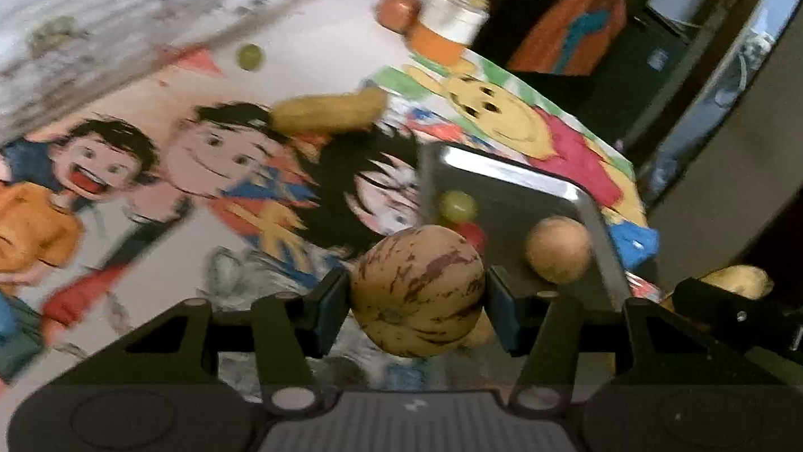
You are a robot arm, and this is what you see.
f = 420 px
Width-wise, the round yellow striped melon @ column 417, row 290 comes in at 4 centimeters.
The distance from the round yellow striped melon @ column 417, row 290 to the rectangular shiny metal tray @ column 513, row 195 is 29 centimeters.
